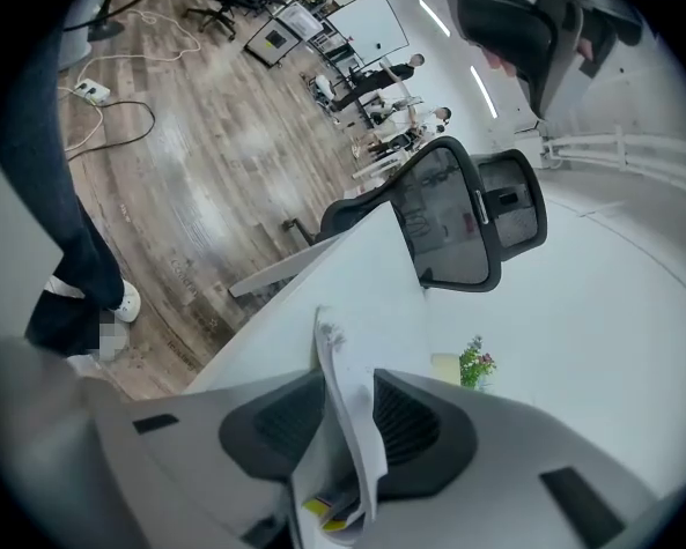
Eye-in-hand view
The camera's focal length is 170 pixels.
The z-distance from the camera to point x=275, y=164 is 118.9 centimeters.
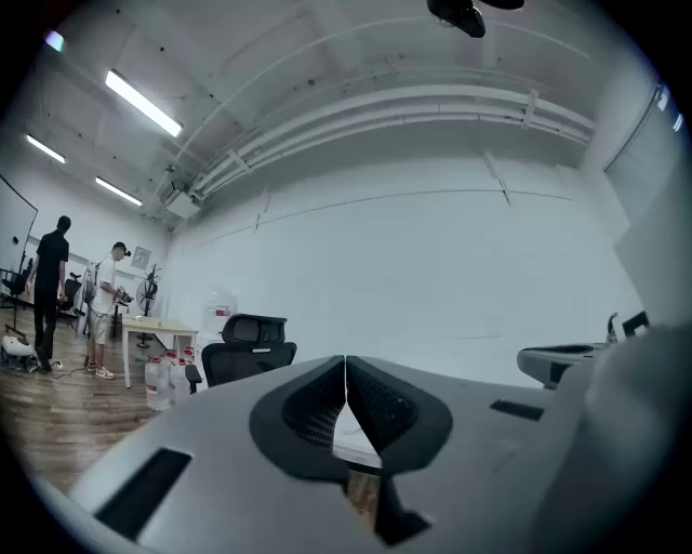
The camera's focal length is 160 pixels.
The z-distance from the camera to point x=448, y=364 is 81.0 centimeters.
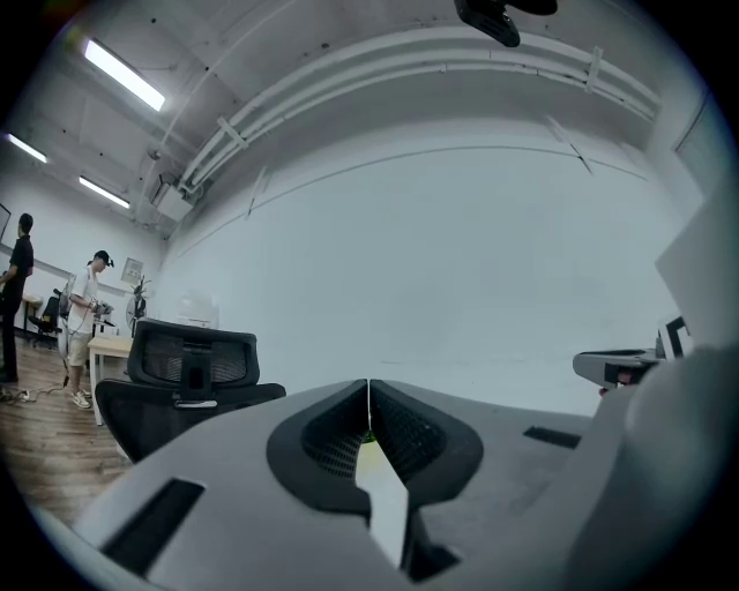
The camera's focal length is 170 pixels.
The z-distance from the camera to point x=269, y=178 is 140.0 centimeters.
